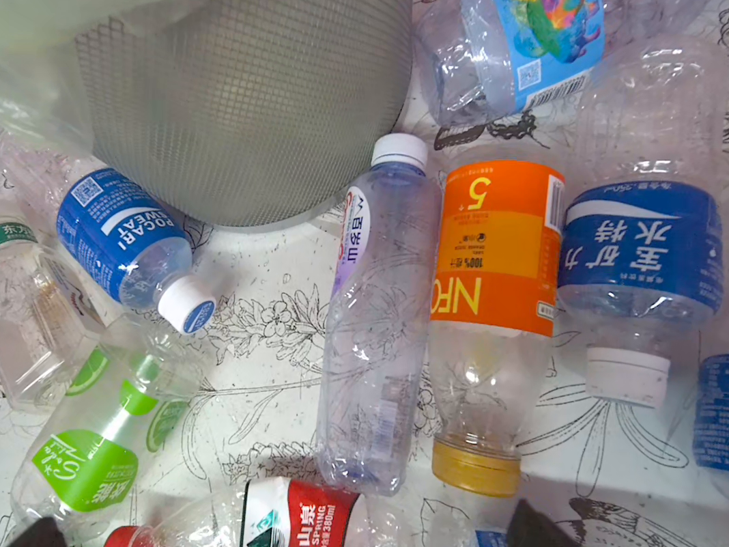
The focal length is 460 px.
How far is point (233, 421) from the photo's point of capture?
0.949ft

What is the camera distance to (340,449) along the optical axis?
0.766 ft

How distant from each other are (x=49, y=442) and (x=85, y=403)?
1.21 inches

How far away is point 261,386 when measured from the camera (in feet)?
0.961

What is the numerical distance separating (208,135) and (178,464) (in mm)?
203

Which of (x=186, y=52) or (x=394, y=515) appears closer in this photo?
(x=186, y=52)

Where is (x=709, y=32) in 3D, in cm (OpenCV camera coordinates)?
(19.9, -13.3, 31.5)

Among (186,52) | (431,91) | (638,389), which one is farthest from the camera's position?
(431,91)

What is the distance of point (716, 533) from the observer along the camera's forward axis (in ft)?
0.816

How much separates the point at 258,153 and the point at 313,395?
5.65 inches

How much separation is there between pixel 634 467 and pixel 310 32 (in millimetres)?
250

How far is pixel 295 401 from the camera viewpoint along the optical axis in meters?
0.288

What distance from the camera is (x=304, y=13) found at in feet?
0.560

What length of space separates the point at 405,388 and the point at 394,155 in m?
0.125

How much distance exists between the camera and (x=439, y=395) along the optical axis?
0.816ft

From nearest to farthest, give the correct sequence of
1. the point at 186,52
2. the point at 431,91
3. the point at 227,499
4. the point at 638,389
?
the point at 186,52
the point at 638,389
the point at 227,499
the point at 431,91

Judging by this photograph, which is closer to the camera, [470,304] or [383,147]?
[470,304]

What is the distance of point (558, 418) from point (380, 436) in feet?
0.330

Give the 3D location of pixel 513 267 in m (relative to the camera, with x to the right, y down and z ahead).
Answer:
(0.068, -0.002, 0.233)

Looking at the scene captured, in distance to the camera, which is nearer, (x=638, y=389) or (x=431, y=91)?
(x=638, y=389)

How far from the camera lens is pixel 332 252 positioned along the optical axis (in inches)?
12.29

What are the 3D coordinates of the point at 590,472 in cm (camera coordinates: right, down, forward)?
(11.3, 9.7, 26.1)

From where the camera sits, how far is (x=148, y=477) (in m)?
0.286
